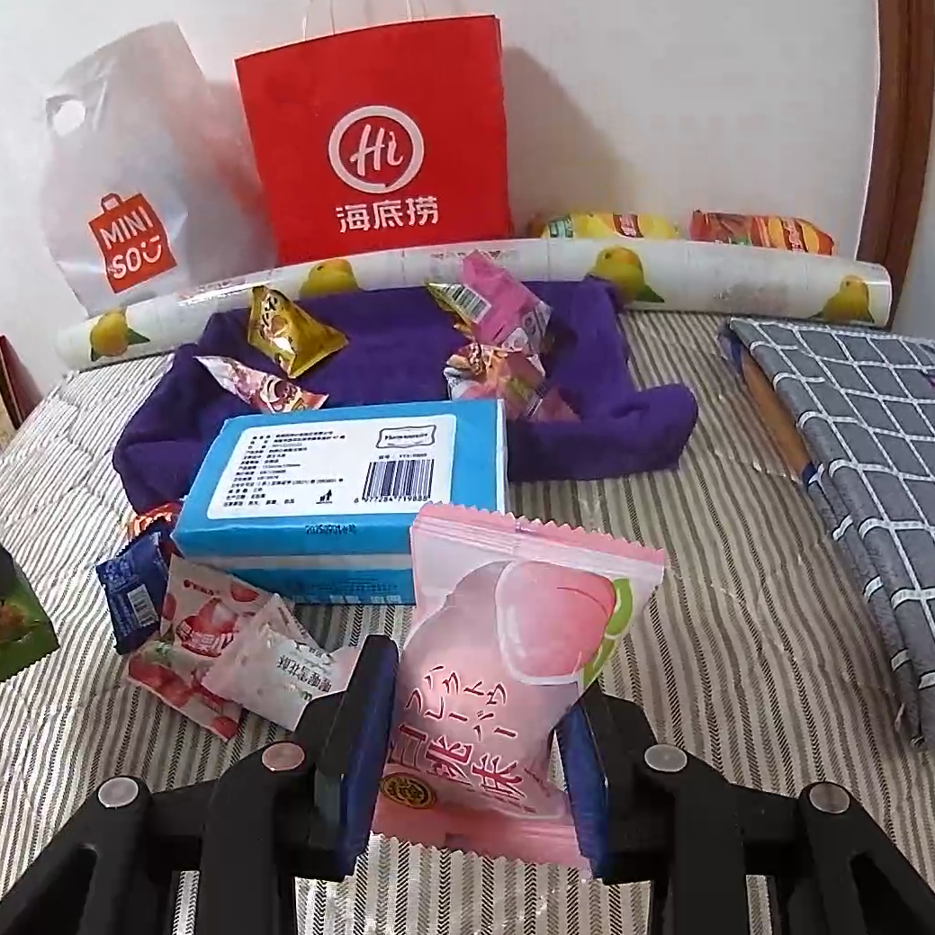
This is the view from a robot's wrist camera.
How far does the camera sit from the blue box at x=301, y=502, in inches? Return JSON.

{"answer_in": 9.3}

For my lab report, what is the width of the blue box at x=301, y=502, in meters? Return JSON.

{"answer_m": 0.098}

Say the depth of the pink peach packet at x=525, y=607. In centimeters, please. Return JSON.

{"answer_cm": 10.1}

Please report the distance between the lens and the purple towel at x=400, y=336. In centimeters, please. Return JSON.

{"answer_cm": 44.6}

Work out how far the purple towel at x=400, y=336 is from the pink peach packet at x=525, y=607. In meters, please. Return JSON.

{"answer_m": 0.389}

